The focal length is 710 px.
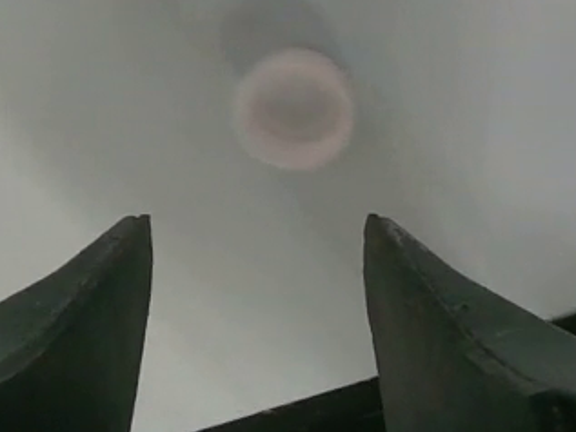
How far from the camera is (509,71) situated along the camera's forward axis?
0.595 ft

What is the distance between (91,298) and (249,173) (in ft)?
0.397

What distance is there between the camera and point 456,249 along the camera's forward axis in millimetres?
214

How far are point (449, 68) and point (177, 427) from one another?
0.183 metres

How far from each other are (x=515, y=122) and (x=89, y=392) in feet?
0.447

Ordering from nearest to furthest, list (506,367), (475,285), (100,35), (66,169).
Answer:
1. (506,367)
2. (475,285)
3. (100,35)
4. (66,169)

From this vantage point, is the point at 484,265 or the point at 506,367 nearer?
the point at 506,367

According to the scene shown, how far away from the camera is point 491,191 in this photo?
0.201 meters

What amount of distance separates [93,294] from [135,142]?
125 mm

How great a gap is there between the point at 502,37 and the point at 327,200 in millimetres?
69

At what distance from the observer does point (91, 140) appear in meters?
0.222

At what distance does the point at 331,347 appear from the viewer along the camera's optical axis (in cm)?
24.7

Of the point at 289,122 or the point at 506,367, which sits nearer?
the point at 506,367

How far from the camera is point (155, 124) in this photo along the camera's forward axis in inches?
8.43

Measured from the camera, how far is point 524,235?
0.206m

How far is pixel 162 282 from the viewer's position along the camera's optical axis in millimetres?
248

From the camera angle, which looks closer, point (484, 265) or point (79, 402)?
point (79, 402)

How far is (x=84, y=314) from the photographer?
94 millimetres

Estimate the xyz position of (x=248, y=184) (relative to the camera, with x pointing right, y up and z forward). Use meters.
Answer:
(-0.012, 0.010, 0.218)

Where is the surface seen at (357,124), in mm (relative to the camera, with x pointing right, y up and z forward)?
(19, 26, 199)

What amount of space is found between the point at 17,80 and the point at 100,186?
0.043m

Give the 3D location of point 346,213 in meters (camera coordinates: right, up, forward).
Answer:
(0.017, 0.001, 0.216)

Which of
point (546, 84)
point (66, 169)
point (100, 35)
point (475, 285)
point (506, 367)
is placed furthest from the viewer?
point (66, 169)
